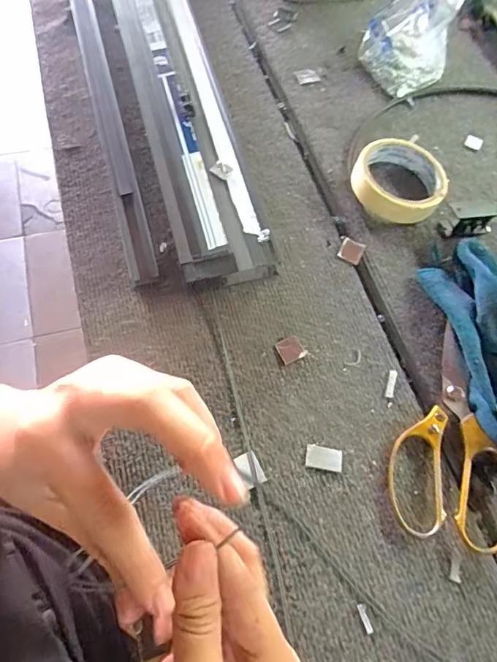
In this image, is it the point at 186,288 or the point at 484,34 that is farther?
the point at 484,34

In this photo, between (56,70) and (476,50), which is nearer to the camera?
(56,70)

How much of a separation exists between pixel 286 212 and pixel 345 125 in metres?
0.145

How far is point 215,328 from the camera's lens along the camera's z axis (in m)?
0.412

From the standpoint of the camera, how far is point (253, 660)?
0.192m

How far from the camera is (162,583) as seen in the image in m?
0.179

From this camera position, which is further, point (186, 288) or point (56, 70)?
point (56, 70)

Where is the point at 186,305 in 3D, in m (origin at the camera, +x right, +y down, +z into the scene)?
(-0.055, -0.023, 0.418)

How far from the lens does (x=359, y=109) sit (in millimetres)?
542

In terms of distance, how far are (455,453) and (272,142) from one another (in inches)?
14.40

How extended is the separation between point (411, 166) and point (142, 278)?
1.007 ft

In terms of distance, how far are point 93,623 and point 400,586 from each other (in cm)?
22.6

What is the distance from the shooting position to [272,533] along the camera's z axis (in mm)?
339

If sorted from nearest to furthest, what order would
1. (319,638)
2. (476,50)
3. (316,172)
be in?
(319,638) → (316,172) → (476,50)

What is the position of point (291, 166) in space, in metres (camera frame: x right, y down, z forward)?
(0.047, -0.177, 0.503)

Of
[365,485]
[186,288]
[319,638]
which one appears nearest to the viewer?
[319,638]

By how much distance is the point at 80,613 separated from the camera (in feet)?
1.120

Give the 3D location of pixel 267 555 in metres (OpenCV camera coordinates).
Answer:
(0.013, 0.160, 0.333)

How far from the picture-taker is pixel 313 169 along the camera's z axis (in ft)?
1.644

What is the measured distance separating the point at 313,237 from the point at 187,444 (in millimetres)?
338

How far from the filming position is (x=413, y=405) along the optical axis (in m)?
0.385

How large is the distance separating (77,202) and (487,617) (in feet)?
1.601

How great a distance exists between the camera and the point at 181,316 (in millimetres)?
413
